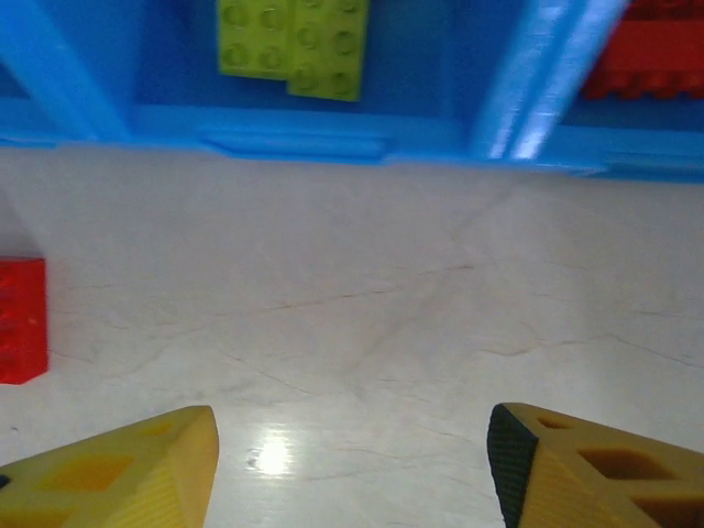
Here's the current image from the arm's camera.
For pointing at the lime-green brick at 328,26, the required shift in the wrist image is up.
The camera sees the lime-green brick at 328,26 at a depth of 18.3 cm.
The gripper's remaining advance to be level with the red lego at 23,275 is 12.3 cm.
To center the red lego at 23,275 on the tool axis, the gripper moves 16.6 cm to the left and 2.8 cm down.
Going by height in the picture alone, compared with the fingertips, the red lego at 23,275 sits higher.
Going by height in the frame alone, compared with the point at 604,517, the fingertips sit higher.
